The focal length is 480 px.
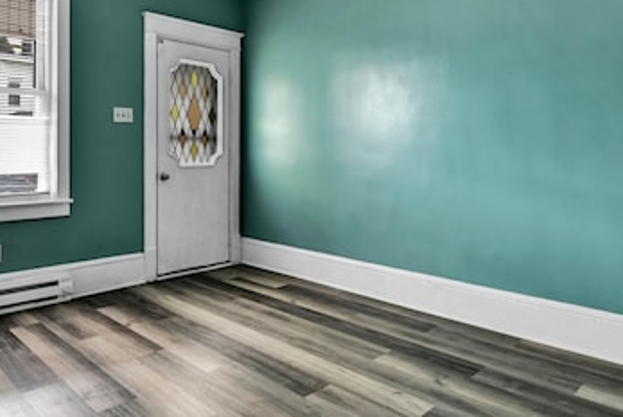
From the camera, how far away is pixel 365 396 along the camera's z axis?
7.81 feet

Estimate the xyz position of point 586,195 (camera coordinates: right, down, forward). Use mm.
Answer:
(1511, -98, 2949)

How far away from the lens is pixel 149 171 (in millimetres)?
3983

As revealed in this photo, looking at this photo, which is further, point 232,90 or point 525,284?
point 232,90

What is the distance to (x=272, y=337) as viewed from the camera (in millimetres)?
3027

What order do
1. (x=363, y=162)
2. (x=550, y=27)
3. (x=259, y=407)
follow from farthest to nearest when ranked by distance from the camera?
(x=363, y=162) → (x=550, y=27) → (x=259, y=407)

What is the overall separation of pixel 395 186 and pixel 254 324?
57.2 inches

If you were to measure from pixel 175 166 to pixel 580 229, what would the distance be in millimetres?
3021

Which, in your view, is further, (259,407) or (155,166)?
(155,166)

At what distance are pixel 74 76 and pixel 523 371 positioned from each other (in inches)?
136

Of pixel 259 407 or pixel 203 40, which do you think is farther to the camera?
pixel 203 40

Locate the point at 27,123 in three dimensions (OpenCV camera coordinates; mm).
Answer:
(-2052, -612, 3197)

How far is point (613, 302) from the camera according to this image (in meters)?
2.91

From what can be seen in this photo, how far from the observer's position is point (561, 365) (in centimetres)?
283

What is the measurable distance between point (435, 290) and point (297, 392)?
1.53 m

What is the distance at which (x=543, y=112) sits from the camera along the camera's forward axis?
3027 millimetres

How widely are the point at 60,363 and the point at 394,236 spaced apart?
7.85 ft

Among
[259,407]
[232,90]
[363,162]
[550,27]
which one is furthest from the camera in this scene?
[232,90]

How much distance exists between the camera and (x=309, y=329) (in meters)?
3.17

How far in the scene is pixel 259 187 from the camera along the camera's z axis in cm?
466

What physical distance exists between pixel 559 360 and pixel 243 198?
2.92 m

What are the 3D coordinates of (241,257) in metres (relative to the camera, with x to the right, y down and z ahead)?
(-0.73, 0.48, 4.86)

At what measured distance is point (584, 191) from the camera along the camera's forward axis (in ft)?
9.68
